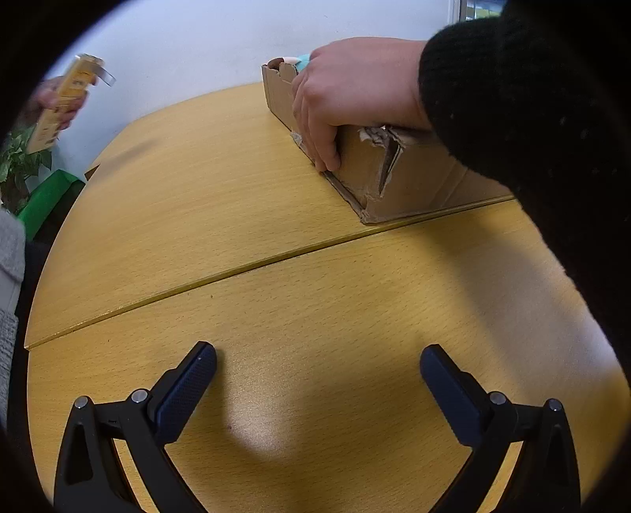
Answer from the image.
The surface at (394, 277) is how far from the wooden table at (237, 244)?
The straight-line distance between the wooden table at (237, 244) and the surface at (394, 277) is 4.3 inches.
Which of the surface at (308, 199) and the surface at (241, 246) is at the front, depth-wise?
Of the surface at (308, 199) and the surface at (241, 246), nearest the camera position is the surface at (241, 246).
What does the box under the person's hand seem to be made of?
It seems to be made of brown cardboard.
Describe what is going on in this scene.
A person in a dark, fuzzy sleeve is reaching over a worn box on a light wooden tabletop, with the two black jaws of a gripper in the foreground. At the left, another hand holds up a yellowish package near a green plant. A pale wall is in the background.
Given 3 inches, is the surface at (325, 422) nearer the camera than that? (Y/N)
N.
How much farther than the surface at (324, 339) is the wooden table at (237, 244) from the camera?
Relative to the surface at (324, 339), the wooden table at (237, 244) is further back by 1.5 inches.
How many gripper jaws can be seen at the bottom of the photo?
Two jaws
